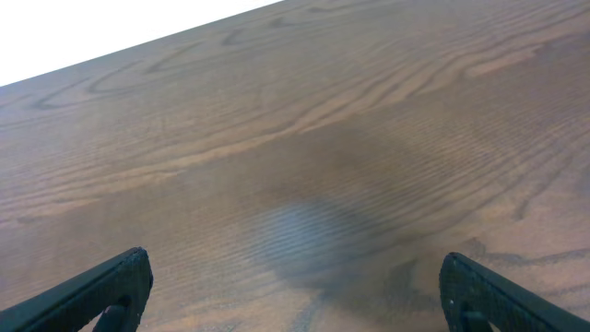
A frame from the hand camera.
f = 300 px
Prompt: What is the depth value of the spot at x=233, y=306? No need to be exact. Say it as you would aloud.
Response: Two hundred fifty-two millimetres.

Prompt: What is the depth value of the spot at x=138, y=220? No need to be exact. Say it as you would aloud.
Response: Three hundred twenty millimetres.

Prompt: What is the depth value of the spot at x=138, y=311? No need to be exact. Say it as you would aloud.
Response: Ninety millimetres.

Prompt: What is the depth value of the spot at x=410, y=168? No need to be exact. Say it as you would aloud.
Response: Three hundred five millimetres.

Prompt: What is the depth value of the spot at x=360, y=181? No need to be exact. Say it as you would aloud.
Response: Three hundred six millimetres.

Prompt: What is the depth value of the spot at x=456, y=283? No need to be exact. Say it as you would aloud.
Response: Eighty-seven millimetres.

